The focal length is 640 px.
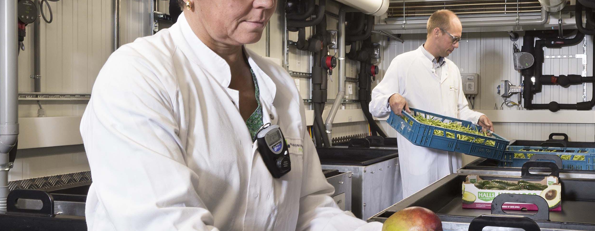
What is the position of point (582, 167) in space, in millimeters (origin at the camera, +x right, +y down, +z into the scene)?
(1728, 308, 3693)

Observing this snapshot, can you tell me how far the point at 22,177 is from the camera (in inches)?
147

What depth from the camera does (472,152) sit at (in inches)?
140

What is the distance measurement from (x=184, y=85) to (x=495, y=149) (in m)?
2.66

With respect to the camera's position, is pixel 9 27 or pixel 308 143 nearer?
pixel 308 143

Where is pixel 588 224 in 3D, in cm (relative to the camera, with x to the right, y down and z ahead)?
(91, 34, 189)

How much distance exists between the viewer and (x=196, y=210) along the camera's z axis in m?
1.13

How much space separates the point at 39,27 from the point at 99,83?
9.31 feet

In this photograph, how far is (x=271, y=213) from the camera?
4.80 ft

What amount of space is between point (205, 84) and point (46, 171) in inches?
111

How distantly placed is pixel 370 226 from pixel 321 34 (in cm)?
555

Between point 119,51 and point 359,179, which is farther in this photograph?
point 359,179

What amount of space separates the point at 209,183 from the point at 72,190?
2.76 m

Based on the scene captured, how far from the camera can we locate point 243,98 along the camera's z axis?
1553 mm

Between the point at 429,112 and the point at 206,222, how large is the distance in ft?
10.3

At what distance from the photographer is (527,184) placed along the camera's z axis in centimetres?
265

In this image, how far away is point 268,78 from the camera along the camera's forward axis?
62.5 inches

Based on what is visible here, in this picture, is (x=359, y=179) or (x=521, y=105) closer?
(x=359, y=179)

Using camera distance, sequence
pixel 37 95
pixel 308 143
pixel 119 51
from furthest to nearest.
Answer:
pixel 37 95 > pixel 308 143 > pixel 119 51

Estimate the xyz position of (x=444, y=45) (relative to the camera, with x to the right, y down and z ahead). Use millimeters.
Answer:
(1093, -522, 4706)

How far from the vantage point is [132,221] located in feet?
3.67

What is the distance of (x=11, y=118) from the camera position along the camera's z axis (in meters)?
3.22

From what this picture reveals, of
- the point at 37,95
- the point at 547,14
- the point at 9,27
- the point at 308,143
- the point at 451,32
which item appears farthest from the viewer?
the point at 547,14
